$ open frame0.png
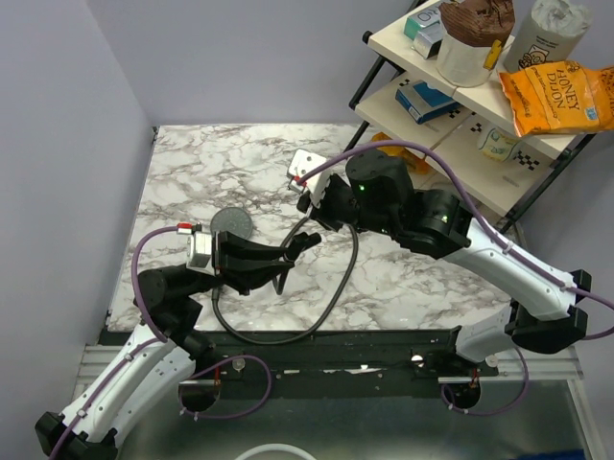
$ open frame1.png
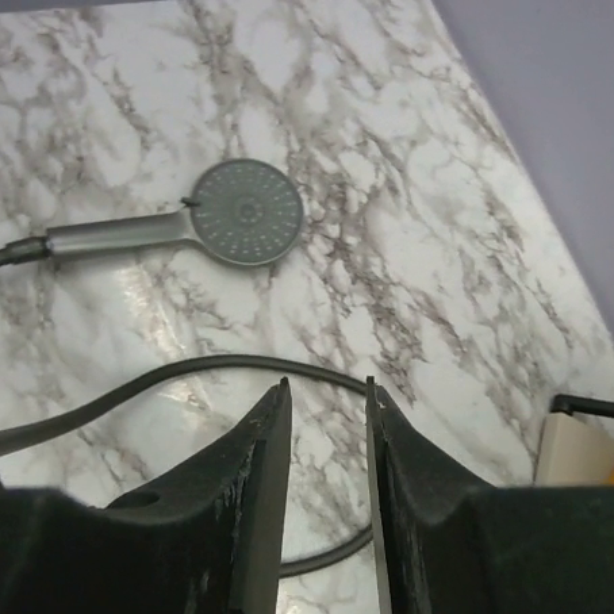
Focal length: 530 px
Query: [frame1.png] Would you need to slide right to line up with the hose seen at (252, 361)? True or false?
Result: False.
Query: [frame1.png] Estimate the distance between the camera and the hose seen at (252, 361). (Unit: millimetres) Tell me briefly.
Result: Somewhere near 529 mm.
